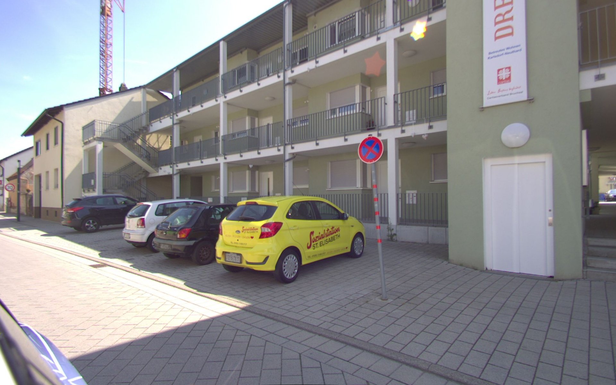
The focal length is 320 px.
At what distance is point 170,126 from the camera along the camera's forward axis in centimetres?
2027

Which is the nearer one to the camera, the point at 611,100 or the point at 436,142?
the point at 611,100

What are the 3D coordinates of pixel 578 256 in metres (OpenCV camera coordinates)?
(4.69, 1.08, 5.45)

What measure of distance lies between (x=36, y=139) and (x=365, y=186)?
29263 mm

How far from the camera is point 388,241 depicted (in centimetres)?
1001

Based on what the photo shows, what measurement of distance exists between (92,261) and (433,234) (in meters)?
9.39

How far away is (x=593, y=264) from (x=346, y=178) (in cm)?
855

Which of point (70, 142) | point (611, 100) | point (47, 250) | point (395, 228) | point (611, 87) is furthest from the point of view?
point (70, 142)

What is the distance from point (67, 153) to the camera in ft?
67.0

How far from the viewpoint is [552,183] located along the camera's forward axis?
5.84 m

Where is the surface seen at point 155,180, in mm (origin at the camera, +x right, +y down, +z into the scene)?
(-11251, -803, 24301)

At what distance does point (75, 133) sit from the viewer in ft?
68.1

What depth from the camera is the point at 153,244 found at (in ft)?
25.1

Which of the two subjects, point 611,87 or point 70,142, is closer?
point 611,87

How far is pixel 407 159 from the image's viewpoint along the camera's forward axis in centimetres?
1208

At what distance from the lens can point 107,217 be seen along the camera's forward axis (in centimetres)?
1485

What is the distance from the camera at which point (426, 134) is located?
363 inches

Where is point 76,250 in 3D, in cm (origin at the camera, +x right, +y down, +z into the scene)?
(-744, 190, 1052)

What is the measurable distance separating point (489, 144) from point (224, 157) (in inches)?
487

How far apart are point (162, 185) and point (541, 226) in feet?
79.4

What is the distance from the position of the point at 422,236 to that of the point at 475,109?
404 centimetres

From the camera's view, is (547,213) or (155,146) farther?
(155,146)

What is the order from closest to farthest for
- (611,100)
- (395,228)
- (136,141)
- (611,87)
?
(611,87) < (611,100) < (395,228) < (136,141)
